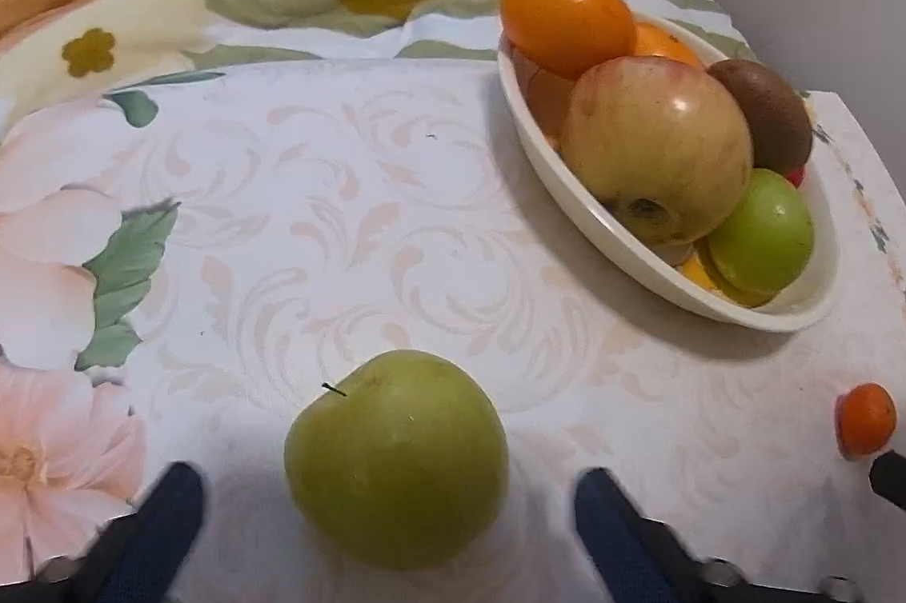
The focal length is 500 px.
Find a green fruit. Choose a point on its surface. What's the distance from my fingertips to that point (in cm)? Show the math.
Where the fingertips would meet: at (390, 462), depth ≈ 13.1 cm
Green fruit: at (396, 464), depth ≈ 10.0 cm
Ahead = object depth - fingertip depth = 10.0 - 13.1 = -3.1 cm
Right of the fingertips ≈ 0.1 cm
Down from the fingertips ≈ -0.8 cm
Straight-line distance = sqrt(ahead^2 + right^2 + down^2) = sqrt((-3.1)^2 + 0.1^2 + (-0.8)^2) = 3.2 cm
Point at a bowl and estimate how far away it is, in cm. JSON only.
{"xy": [805, 301], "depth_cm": 15.8}
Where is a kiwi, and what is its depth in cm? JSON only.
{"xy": [775, 113], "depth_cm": 13.9}
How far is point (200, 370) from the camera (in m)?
0.15
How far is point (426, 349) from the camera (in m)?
0.16
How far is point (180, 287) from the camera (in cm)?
16.0
